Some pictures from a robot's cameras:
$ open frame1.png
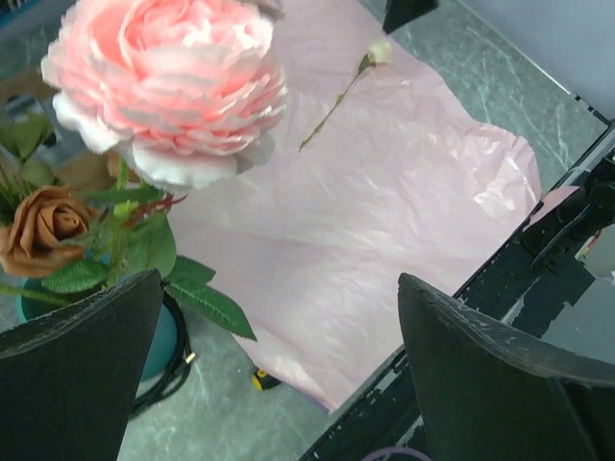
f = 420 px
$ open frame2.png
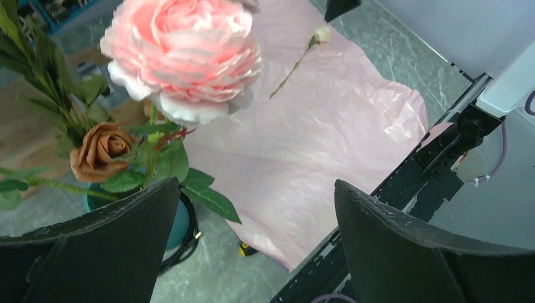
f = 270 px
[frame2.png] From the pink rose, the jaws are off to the right as seen in the photo.
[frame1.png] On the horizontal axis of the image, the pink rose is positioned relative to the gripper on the left.
